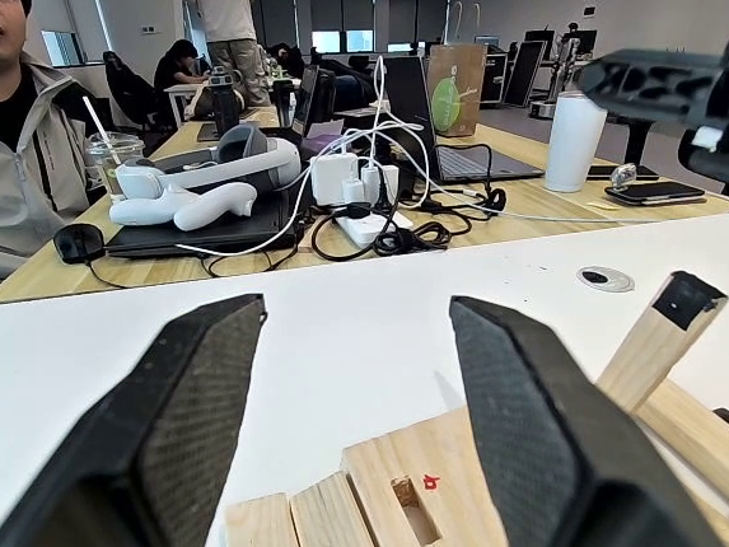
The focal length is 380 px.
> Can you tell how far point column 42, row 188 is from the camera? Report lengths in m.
Roughly 0.851 m from the viewpoint.
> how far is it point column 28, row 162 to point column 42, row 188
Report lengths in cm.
Just about 5.8 cm.
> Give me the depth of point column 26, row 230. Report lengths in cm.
About 83.5 cm from the camera.
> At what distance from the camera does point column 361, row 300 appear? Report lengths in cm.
About 42.9 cm from the camera.
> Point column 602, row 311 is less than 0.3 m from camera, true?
No
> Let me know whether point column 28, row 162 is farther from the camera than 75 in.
No
